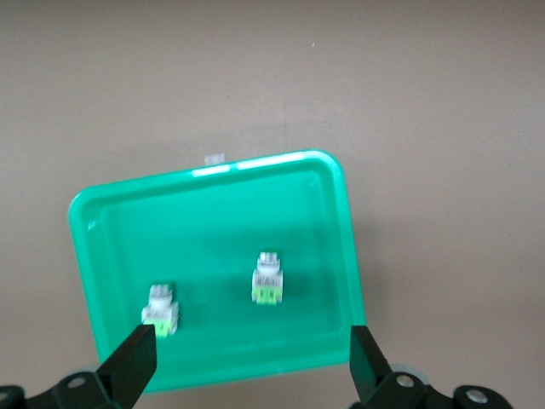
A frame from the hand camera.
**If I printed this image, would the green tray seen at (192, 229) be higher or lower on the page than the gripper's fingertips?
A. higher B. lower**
A. higher

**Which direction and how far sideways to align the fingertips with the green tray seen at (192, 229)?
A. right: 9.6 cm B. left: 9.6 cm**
B. left: 9.6 cm

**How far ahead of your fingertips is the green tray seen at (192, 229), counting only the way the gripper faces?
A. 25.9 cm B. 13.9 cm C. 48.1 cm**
A. 25.9 cm

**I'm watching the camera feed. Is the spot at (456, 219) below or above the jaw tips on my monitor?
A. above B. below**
A. above

